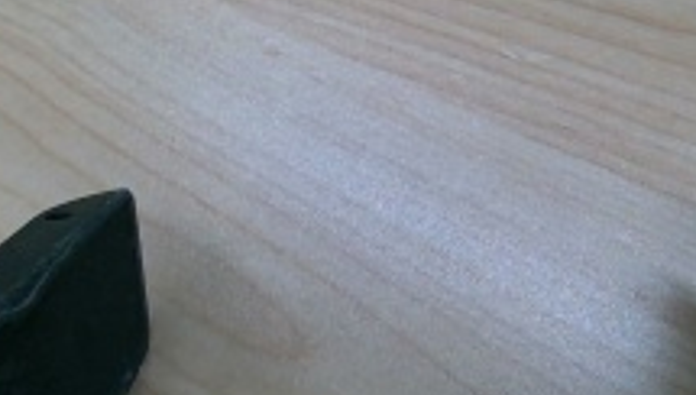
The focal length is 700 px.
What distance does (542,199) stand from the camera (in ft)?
0.359

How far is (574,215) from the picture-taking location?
4.25 inches

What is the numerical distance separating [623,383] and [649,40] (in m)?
0.062

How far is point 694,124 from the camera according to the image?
11.5 cm

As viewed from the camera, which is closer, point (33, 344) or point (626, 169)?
point (33, 344)

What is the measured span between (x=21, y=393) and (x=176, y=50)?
2.94 inches

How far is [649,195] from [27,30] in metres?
0.110

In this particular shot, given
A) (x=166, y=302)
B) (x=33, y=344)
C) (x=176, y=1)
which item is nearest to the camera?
(x=33, y=344)

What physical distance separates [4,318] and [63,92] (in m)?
0.068

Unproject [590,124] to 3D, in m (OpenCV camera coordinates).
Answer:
(0.040, -0.012, 0.116)

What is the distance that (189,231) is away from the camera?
0.357ft

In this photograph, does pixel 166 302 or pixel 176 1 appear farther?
pixel 176 1

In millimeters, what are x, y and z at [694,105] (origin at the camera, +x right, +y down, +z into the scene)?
(59, -16, 117)

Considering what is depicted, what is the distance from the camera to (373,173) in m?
0.112

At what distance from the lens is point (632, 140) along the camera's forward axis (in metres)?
0.114

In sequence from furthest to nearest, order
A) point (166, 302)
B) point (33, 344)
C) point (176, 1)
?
1. point (176, 1)
2. point (166, 302)
3. point (33, 344)

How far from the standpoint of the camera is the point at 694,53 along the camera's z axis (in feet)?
0.399

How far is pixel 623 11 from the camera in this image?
4.97 inches

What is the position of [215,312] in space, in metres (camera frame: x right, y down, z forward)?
(-0.019, 0.017, 0.103)

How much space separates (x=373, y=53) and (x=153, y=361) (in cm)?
6.3

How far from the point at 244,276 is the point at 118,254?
24mm

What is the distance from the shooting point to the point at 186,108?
0.391ft

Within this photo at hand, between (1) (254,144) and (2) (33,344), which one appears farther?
(1) (254,144)
